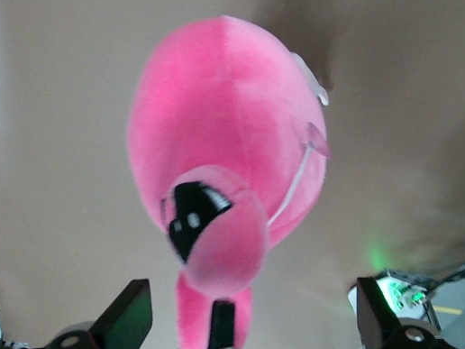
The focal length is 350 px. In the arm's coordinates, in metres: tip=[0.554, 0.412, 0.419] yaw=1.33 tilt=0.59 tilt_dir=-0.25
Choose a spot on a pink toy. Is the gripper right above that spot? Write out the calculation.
Pink toy: at (227, 125)
Spot straight below the gripper: (261, 124)
Offset right in the picture ≈ -0.025 m
Offset up in the picture ≈ -0.001 m
Picture right, in the arm's axes = (cos(yaw), sin(yaw)) = (cos(1.33), sin(1.33)) = (0.238, 0.971)
Picture up, in the arm's axes = (-sin(yaw), cos(yaw)) = (-0.971, 0.238)
Move = offset right × picture right + offset up × picture up = -0.025 × (0.238, 0.971) + (-0.001) × (-0.971, 0.238) = (-0.005, -0.025) m
Goal = tip + move = (0.554, 0.412) + (-0.005, -0.025) = (0.549, 0.387) m
Distance to move = √((-0.005)² + (-0.025)²) = 0.025 m
Lined up (within 0.02 m)? 0.025 ≥ 0.02, so no
